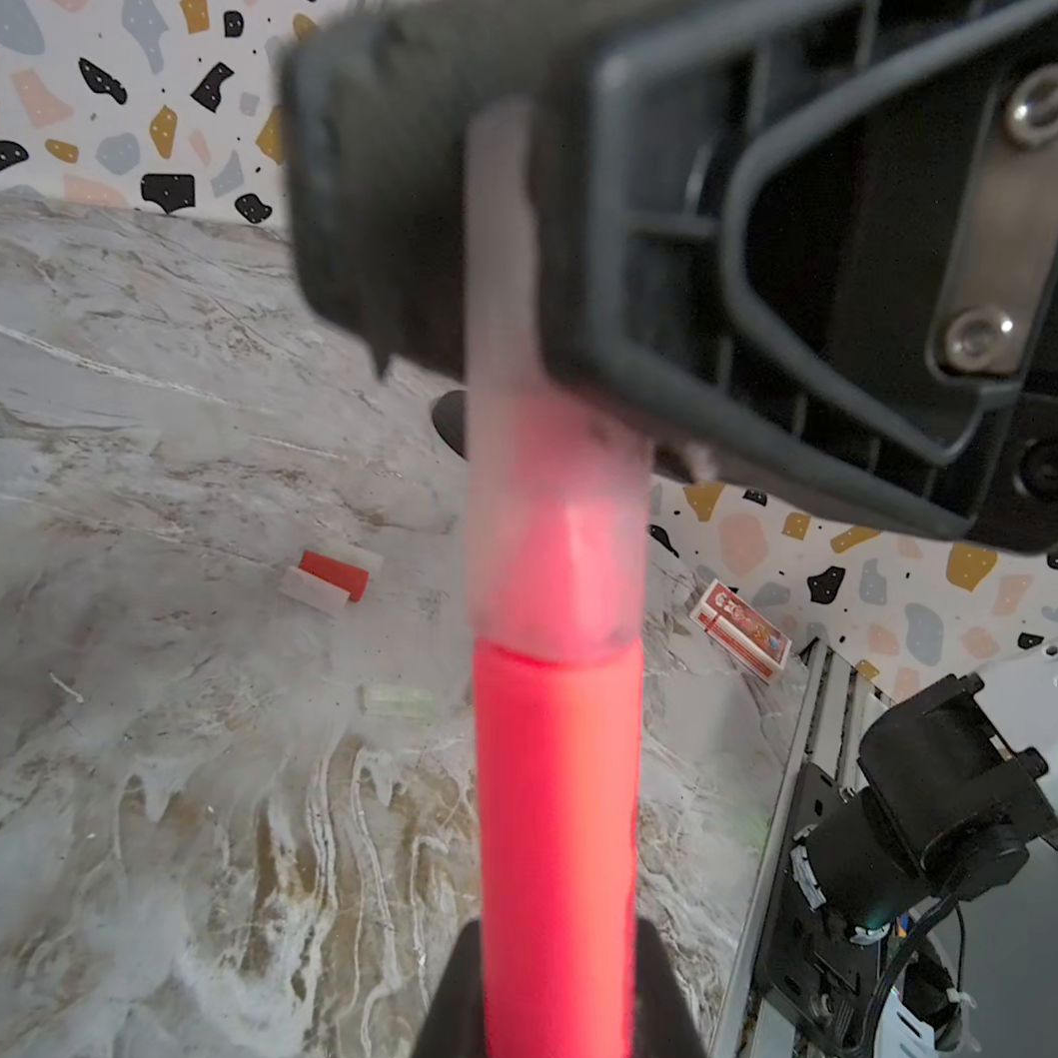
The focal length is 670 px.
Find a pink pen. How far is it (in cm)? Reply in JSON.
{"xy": [575, 1023], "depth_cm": 6.5}
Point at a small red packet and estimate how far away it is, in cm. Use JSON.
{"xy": [735, 623], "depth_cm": 58.9}
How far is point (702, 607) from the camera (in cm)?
59.0
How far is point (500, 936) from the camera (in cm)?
6.4
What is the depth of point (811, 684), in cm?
62.3
